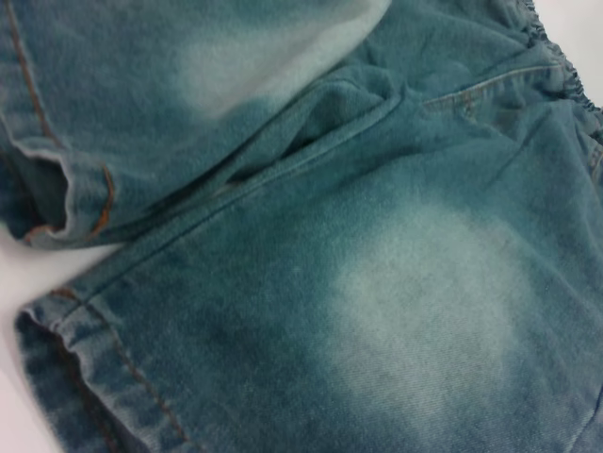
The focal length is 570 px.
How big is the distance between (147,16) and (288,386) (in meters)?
0.19

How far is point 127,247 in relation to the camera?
0.21 m

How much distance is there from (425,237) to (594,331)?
13.0 cm

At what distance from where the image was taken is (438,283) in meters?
0.29

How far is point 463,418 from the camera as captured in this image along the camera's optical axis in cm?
25.6

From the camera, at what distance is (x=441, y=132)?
35.6 centimetres

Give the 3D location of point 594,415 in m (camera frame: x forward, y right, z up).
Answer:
(0.306, 0.159, -0.098)

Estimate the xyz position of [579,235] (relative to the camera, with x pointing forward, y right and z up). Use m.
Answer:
(0.376, 0.184, -0.004)

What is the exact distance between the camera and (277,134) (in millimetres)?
256

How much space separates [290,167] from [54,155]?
4.07 inches

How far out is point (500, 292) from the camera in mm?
315

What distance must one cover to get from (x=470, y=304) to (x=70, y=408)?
0.20 meters

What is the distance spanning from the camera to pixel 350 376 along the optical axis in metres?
0.23

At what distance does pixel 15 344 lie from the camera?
0.18 m

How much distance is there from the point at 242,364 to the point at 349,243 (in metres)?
0.08

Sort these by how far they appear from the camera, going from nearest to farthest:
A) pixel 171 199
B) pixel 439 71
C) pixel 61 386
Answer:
1. pixel 61 386
2. pixel 171 199
3. pixel 439 71

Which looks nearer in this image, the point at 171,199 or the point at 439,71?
the point at 171,199

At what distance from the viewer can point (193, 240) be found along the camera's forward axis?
0.729ft

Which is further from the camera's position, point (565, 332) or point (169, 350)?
point (565, 332)

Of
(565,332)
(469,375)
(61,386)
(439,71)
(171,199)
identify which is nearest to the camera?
(61,386)

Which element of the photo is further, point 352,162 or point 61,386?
point 352,162

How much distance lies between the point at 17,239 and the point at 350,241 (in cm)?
13.8

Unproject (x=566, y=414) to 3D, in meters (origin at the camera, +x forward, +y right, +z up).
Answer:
(0.294, 0.138, -0.094)
